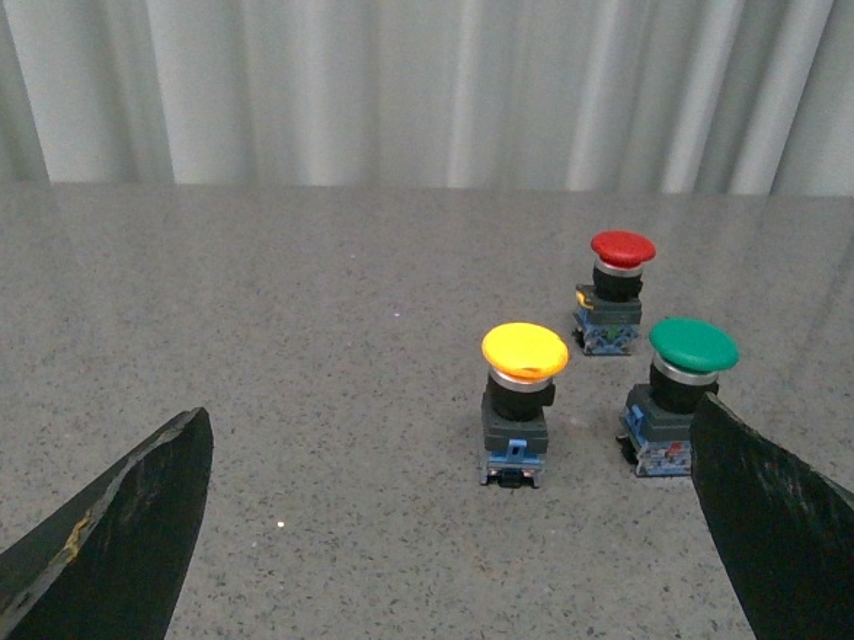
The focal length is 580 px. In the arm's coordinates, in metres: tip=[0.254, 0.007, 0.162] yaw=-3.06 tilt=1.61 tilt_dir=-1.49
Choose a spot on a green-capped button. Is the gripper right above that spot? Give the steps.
Green-capped button: at (694, 345)
Where the gripper would land: below the image
Gap right in the image ≈ 0.138 m
Gap up in the image ≈ 0.150 m
Image right, in the arm's axes = (cos(yaw), sin(yaw)) = (cos(-3.06), sin(-3.06)) = (-0.997, -0.082)
Image up, in the arm's axes = (-sin(yaw), cos(yaw)) = (0.082, -0.997)
Move = gap right × image right + gap up × image up = 0.138 × (-0.997, -0.082) + 0.150 × (0.082, -0.997) = (-0.125, -0.161) m
New position = tip + move = (0.254, 0.007) + (-0.125, -0.161) = (0.129, -0.154) m
Length of the move = √((-0.125)² + (-0.161)²) = 0.204 m
Lined up (within 0.02 m)? 0.204 ≥ 0.02, so no
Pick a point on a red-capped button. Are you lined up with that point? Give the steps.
Red-capped button: at (619, 248)
Where the gripper would land: below the image
Gap right in the image ≈ 0.136 m
Gap up in the image ≈ 0.254 m
Image right, in the arm's axes = (cos(yaw), sin(yaw)) = (cos(-3.06), sin(-3.06)) = (-0.997, -0.082)
Image up, in the arm's axes = (-sin(yaw), cos(yaw)) = (0.082, -0.997)
Move = gap right × image right + gap up × image up = 0.136 × (-0.997, -0.082) + 0.254 × (0.082, -0.997) = (-0.115, -0.264) m
New position = tip + move = (0.254, 0.007) + (-0.115, -0.264) = (0.139, -0.257) m
Length of the move = √((-0.115)² + (-0.264)²) = 0.288 m
Lined up (within 0.02 m)? 0.288 ≥ 0.02, so no
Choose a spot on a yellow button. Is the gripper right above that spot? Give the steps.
Yellow button: at (528, 352)
Where the gripper would land: below the image
Gap right in the image ≈ 0.057 m
Gap up in the image ≈ 0.141 m
Image right, in the arm's axes = (cos(yaw), sin(yaw)) = (cos(-3.06), sin(-3.06)) = (-0.997, -0.082)
Image up, in the arm's axes = (-sin(yaw), cos(yaw)) = (0.082, -0.997)
Move = gap right × image right + gap up × image up = 0.057 × (-0.997, -0.082) + 0.141 × (0.082, -0.997) = (-0.045, -0.145) m
New position = tip + move = (0.254, 0.007) + (-0.045, -0.145) = (0.209, -0.138) m
Length of the move = √((-0.045)² + (-0.145)²) = 0.152 m
Lined up (within 0.02 m)? 0.152 ≥ 0.02, so no
